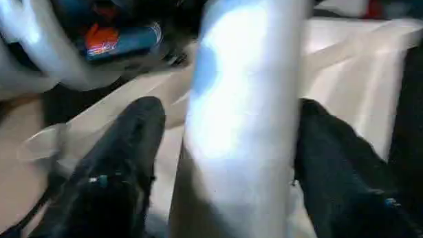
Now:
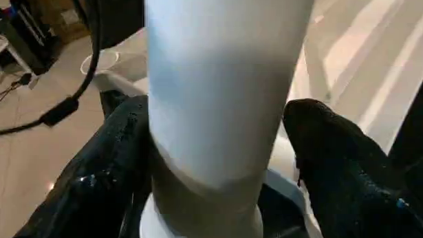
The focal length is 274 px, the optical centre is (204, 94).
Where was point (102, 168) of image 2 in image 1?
on the gripper
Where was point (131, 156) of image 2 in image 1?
on the gripper
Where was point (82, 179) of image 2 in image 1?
on the gripper
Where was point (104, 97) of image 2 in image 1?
[52, 181]
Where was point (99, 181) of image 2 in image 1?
on the gripper
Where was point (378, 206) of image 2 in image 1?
on the gripper
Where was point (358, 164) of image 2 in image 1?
on the gripper
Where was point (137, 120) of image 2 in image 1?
on the gripper
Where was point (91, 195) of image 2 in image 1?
on the gripper
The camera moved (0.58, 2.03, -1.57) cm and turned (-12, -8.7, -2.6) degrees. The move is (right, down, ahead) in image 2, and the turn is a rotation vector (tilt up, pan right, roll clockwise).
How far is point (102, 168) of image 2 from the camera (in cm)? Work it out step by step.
In image 1: it moves with the camera, so can't triangulate
Depth by eye ≈ 6.2 cm
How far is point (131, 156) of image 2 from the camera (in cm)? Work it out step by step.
In image 1: it moves with the camera, so can't triangulate
Depth by eye ≈ 7.0 cm
